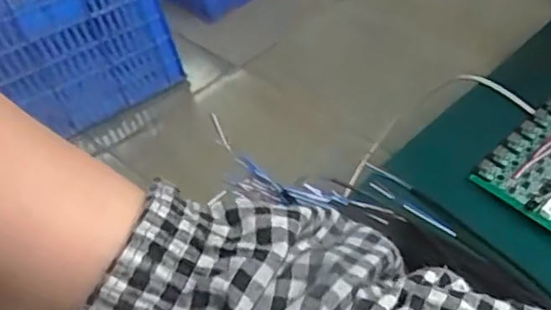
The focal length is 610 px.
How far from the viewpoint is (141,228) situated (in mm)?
201

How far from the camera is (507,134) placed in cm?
38.5

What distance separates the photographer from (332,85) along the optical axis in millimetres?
1710

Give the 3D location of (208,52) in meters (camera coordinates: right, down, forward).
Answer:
(-0.168, -0.272, 1.733)

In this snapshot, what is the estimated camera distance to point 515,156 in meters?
0.372

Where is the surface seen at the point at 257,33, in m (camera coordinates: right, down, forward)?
(-0.041, -0.335, 1.773)

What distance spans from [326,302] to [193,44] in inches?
62.90

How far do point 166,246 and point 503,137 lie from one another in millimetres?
259

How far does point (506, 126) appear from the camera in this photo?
388 mm

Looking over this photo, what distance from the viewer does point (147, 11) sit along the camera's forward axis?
1.446 meters

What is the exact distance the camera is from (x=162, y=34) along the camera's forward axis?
59.78 inches

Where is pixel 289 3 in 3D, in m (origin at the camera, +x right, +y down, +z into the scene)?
(0.050, -0.422, 1.771)

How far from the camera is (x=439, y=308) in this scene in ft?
0.667

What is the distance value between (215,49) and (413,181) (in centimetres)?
140.7

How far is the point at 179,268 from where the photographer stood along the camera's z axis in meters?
0.205

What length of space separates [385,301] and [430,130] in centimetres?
21.7

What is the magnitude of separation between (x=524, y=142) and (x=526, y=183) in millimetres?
36
